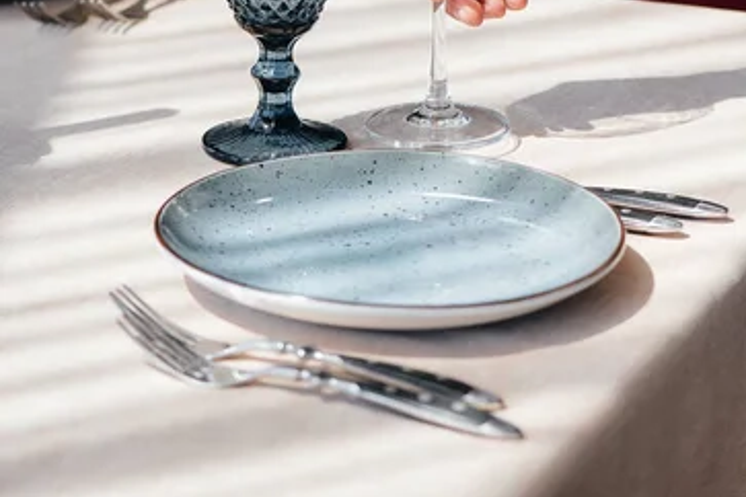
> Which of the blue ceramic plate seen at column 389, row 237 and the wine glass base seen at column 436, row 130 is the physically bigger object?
The blue ceramic plate.
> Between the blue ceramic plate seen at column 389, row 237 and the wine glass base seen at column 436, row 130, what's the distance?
20 cm.
